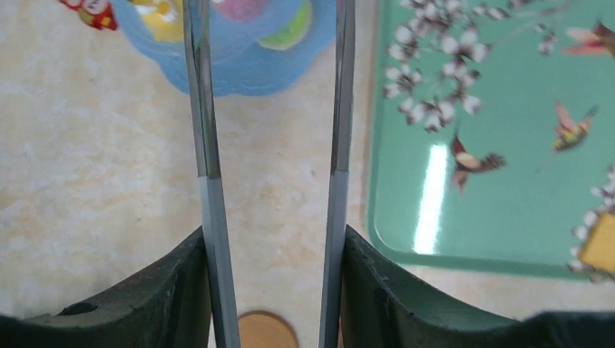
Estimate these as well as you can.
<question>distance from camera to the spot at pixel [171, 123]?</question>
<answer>44.9 centimeters.</answer>
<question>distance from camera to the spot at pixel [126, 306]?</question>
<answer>7.0 centimeters.</answer>
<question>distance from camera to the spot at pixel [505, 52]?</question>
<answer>40.2 centimeters.</answer>
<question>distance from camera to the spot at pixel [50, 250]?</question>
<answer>48.5 centimeters.</answer>
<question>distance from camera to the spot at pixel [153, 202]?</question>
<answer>46.3 centimeters.</answer>
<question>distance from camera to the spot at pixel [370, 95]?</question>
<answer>42.4 centimeters.</answer>
